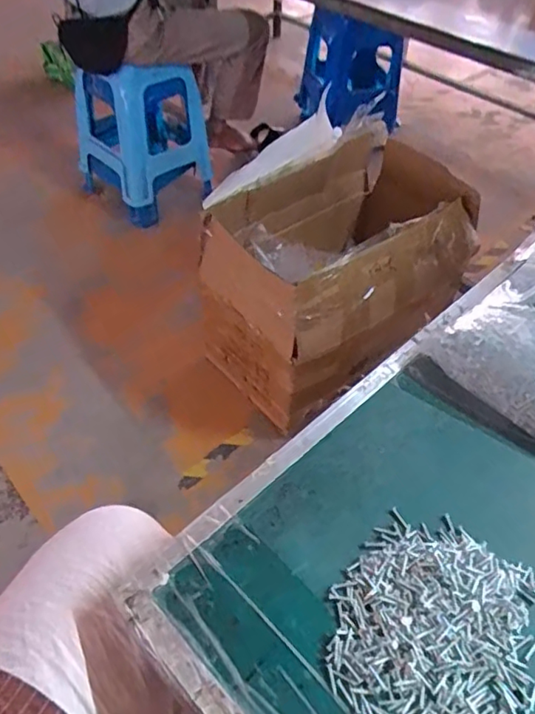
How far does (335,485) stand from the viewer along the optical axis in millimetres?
520

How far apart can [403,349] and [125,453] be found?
104.0 centimetres

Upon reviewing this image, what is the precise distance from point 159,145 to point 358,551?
7.049 ft

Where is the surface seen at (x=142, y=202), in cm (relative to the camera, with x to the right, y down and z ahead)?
(-45.1, -55.7, 201.7)

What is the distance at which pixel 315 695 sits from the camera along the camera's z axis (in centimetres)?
39.9

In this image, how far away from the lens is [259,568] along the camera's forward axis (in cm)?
46.4

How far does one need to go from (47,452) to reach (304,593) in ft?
3.944

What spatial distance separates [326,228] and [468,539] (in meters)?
1.300

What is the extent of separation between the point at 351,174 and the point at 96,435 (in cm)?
101.1

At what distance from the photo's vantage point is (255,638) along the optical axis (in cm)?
42.9

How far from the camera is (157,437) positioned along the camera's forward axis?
1.512 metres

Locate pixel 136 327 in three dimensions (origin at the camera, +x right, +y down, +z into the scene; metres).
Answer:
(-0.386, -0.088, 1.647)

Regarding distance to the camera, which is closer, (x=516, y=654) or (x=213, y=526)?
(x=516, y=654)

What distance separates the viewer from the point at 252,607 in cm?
44.4

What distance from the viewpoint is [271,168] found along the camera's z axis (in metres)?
1.385

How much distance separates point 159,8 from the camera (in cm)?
173.4

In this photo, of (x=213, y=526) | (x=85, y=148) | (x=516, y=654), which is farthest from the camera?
(x=85, y=148)

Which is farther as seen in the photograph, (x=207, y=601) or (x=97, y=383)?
(x=97, y=383)

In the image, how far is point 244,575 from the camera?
461mm

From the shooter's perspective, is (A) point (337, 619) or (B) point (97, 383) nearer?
(A) point (337, 619)

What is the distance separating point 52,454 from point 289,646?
47.68 inches

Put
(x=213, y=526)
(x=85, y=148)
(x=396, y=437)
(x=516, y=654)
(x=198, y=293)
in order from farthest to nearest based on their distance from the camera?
(x=85, y=148), (x=198, y=293), (x=396, y=437), (x=213, y=526), (x=516, y=654)

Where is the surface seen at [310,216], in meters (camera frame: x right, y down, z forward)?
(0.122, -0.398, 1.582)
